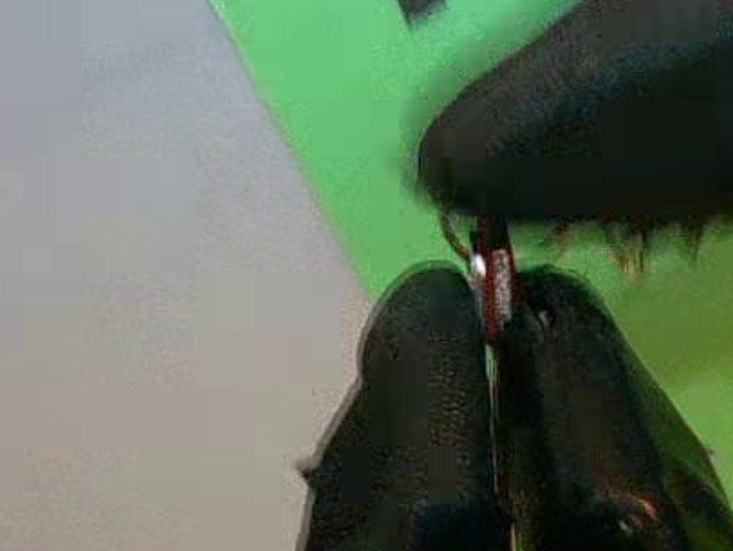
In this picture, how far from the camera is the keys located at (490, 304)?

88 mm.

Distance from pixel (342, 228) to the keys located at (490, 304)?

223 mm.

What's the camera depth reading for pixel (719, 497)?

64 mm.

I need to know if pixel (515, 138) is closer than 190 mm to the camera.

Yes.

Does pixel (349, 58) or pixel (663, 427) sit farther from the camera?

Pixel (349, 58).

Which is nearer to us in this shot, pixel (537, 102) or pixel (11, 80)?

Pixel (537, 102).

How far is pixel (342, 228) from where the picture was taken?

309 mm.

